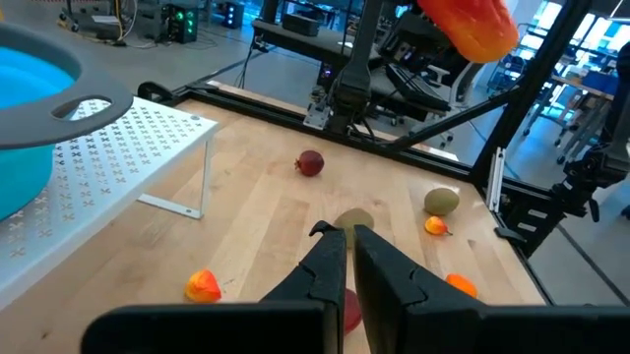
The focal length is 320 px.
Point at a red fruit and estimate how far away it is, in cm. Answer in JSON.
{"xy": [309, 163], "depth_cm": 58.2}
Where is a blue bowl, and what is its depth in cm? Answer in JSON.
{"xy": [33, 79], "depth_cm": 21.7}
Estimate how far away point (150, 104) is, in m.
0.359
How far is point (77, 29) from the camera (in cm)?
370.9
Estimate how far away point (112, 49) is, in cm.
351.9
